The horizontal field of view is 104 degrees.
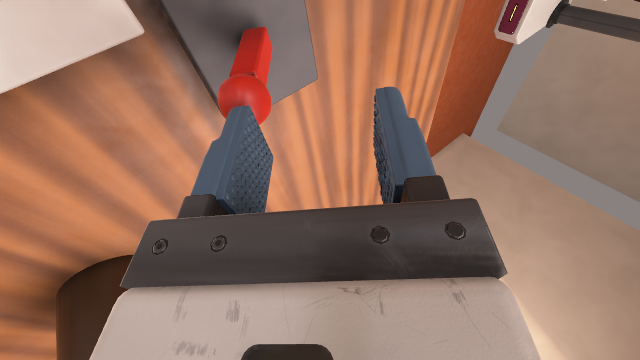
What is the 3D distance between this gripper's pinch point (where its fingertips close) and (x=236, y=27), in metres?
0.096

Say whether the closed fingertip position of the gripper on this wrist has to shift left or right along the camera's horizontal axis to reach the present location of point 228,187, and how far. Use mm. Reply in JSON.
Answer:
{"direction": "left", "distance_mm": 32}

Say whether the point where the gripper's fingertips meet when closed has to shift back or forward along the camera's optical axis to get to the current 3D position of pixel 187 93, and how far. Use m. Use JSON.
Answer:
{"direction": "forward", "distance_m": 0.065}

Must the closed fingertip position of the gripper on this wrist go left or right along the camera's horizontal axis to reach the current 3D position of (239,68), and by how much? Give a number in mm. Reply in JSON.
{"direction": "left", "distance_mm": 43}

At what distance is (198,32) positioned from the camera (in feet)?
0.501

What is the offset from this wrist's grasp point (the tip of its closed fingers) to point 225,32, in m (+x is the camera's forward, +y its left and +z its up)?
(0.033, 0.059, 0.068)

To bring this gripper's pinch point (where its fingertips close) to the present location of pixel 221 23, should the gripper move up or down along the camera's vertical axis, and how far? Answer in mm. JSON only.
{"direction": "up", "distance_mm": 71}

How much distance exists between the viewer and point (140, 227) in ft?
0.792

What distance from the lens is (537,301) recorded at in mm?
2076

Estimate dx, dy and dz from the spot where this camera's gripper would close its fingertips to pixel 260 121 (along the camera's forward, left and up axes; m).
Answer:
(0.003, 0.030, 0.004)

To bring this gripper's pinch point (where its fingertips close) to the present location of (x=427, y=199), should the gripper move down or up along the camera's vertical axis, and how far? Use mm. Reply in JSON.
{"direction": "down", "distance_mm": 33}

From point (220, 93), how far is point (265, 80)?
0.113ft

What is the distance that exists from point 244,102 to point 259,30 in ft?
0.241

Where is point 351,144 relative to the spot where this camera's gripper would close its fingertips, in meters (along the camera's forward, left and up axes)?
(0.243, -0.048, 0.026)

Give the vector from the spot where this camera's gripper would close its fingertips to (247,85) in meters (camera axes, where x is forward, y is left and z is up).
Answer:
(-0.009, 0.033, 0.018)

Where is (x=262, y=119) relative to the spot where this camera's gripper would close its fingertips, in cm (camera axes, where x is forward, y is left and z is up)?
(0.4, 2.9, 0.5)

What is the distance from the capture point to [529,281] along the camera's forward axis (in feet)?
7.108

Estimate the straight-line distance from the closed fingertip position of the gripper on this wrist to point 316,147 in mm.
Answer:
199

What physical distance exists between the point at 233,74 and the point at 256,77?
16 millimetres

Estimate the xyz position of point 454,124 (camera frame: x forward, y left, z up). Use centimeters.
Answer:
(286.7, -154.0, 63.5)
